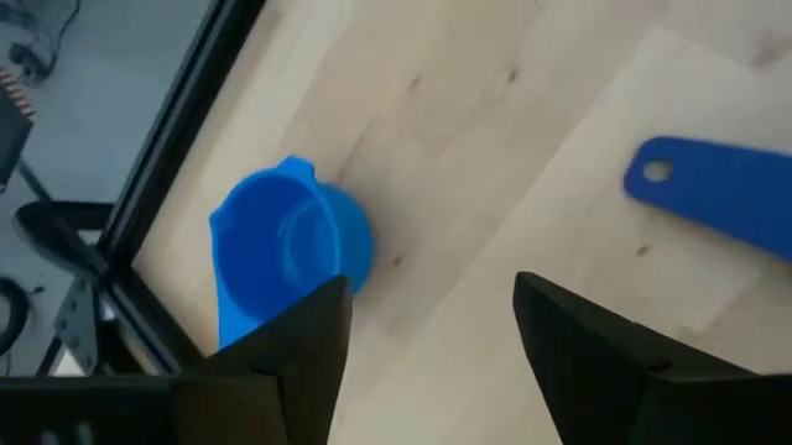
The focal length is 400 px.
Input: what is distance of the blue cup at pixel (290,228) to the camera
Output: 24.3 cm
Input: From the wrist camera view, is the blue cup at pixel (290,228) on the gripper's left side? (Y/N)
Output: Y
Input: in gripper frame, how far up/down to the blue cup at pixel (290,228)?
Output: 2.8 cm down
